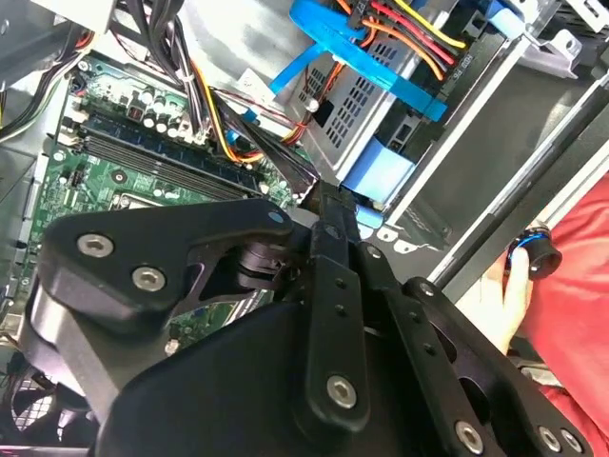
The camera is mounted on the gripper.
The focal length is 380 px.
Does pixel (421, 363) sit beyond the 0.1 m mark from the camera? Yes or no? no
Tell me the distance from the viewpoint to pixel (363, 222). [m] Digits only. 0.197
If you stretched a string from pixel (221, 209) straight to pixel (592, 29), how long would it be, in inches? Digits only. 7.1
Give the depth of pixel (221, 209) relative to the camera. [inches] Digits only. 4.1
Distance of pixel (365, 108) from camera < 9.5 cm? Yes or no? no
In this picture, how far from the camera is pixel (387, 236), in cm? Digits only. 21.1
